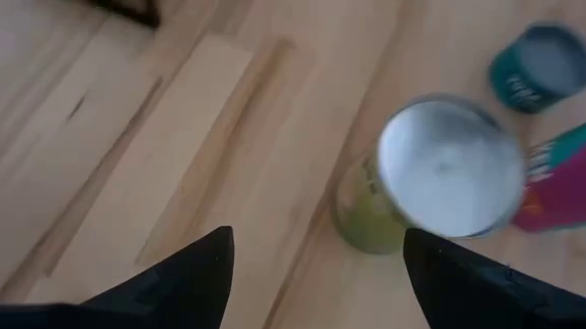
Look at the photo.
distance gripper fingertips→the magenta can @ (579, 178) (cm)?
~18.1 centimetres.

